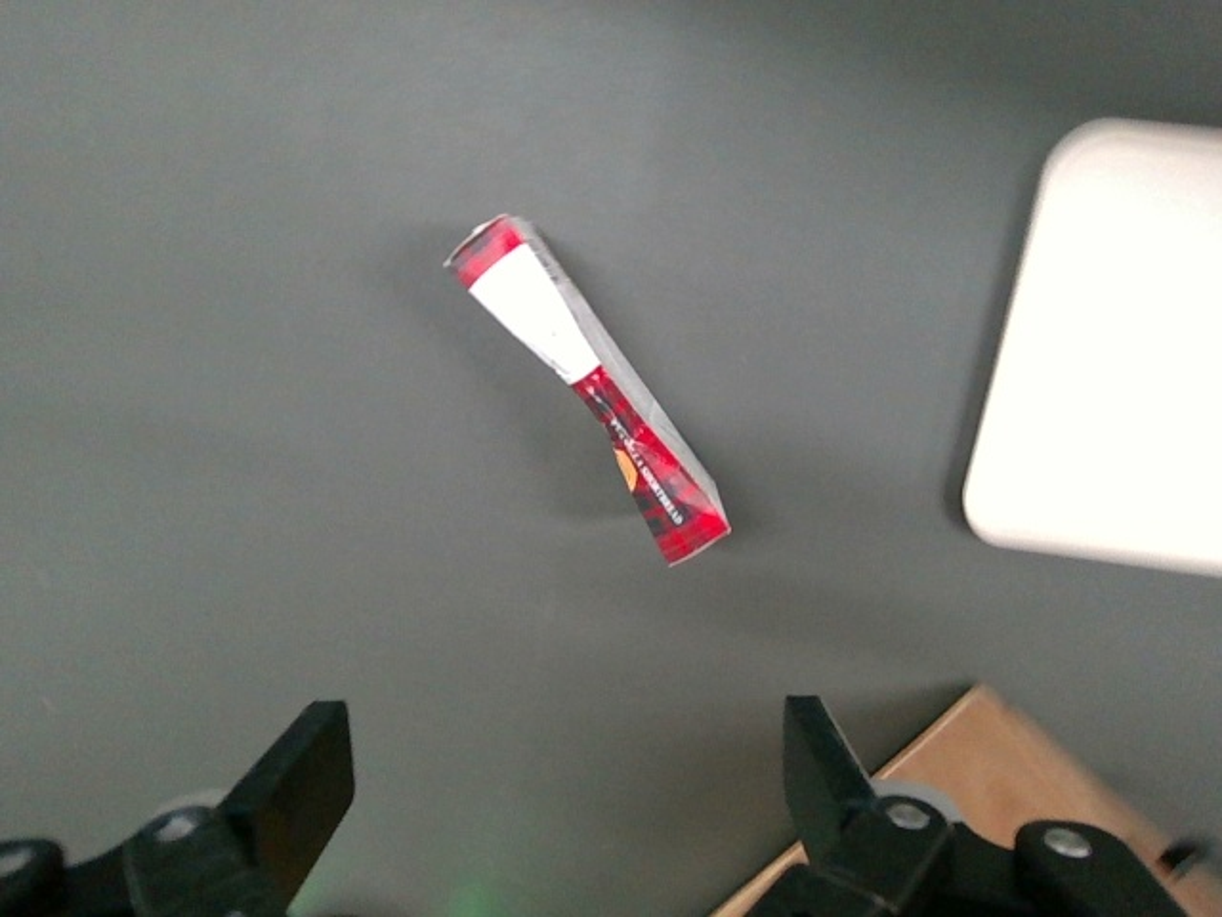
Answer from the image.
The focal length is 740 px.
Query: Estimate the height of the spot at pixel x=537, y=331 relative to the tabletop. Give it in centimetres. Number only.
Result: 10.3
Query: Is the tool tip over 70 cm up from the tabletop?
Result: No.
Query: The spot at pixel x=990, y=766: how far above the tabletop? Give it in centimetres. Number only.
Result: 7.1
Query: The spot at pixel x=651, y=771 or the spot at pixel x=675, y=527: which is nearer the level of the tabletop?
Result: spot at pixel x=651, y=771
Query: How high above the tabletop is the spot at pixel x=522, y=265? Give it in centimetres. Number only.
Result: 10.3
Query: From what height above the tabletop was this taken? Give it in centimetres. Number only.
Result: 49.5
